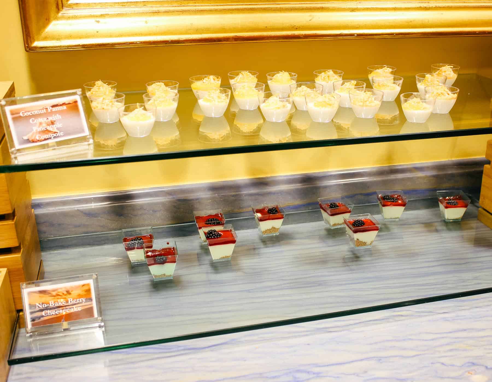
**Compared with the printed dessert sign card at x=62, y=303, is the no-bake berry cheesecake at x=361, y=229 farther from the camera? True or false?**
True.

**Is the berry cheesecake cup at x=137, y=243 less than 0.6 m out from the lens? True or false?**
False.

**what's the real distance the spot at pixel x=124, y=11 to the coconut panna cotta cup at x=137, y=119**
Approximately 0.22 m.

